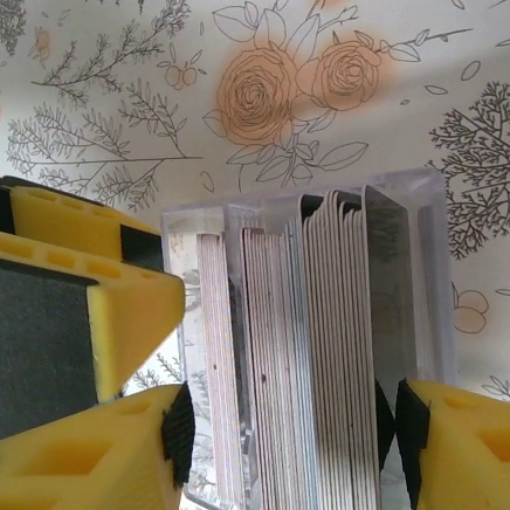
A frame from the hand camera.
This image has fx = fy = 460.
Q1. Are my finger tips less than 3 centimeters off from the credit cards at <304, 336>?
A1. Yep.

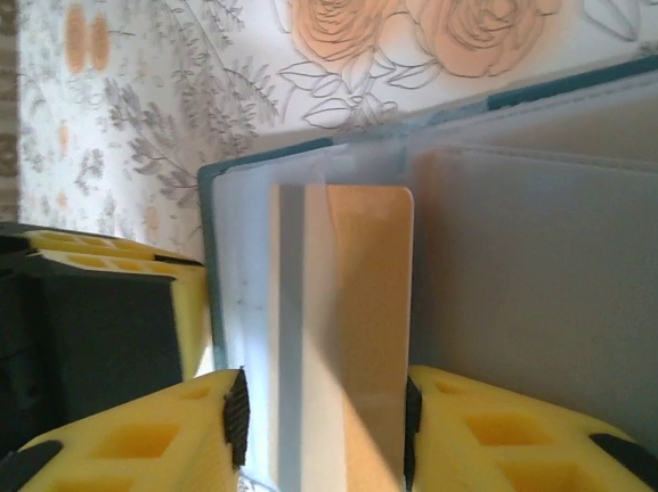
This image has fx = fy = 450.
Q2. Are my finger tips less than 3 centimeters off from the card holder at <543, 253>?
A2. Nope.

